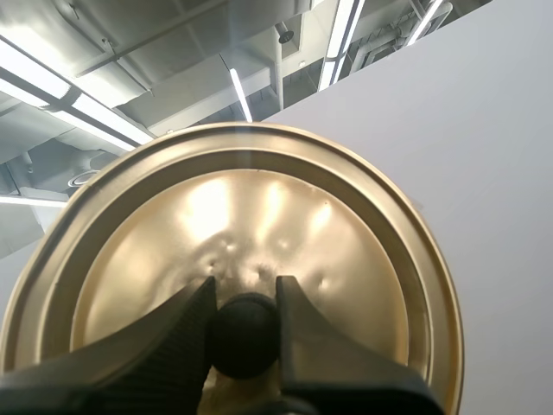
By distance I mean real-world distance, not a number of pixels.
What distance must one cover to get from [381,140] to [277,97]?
3867mm

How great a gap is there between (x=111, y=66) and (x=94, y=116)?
0.34 m

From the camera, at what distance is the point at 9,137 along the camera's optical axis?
2138 millimetres

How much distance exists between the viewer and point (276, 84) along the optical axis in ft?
12.42

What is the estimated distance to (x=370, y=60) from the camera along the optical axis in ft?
14.19

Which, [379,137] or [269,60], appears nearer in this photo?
[379,137]

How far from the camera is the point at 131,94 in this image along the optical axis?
2.34 metres

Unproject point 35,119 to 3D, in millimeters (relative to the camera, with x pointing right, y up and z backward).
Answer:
(-1546, 535, -2081)

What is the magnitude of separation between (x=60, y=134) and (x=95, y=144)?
21.91 inches

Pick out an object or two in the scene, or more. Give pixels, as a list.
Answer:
- round golden metal lid (260, 208)

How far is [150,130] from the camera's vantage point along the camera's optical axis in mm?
3612

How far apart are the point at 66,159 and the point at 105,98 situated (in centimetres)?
117.7

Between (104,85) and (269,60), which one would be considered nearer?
(104,85)

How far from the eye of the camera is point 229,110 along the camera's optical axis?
13.113 ft

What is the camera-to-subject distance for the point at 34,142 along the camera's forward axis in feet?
7.59

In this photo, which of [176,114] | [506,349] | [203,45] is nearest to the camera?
[506,349]

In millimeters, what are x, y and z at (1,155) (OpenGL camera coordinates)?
(-1928, 342, -2278)

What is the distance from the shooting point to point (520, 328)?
0.37m
